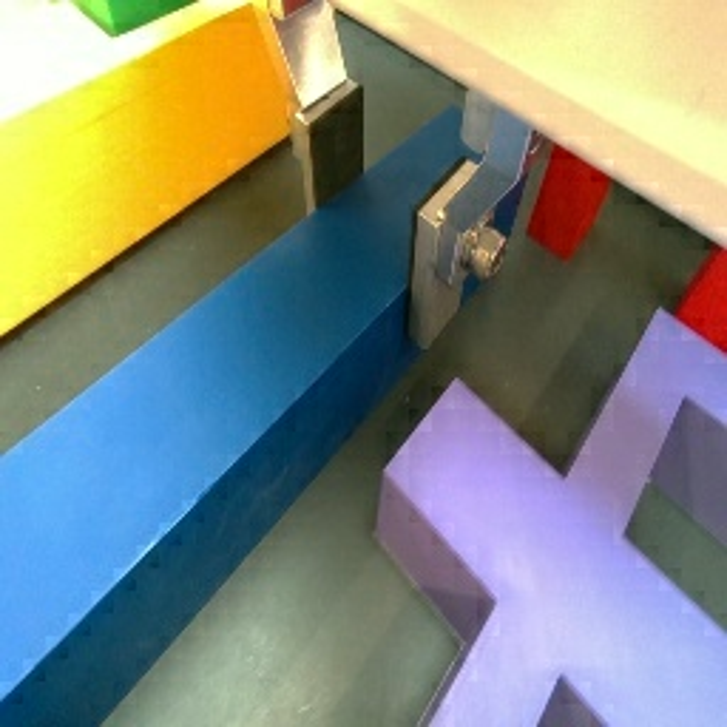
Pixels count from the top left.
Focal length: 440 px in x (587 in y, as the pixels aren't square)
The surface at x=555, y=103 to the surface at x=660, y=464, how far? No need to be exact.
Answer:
11 centimetres.
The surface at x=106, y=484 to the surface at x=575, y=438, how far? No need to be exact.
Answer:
14 centimetres.
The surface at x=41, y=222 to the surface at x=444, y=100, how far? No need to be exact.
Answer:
20 centimetres.
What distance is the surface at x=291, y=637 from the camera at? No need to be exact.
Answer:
12 centimetres.
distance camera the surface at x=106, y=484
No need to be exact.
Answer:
9 centimetres.
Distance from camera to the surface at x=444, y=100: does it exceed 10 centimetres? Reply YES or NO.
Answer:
YES.
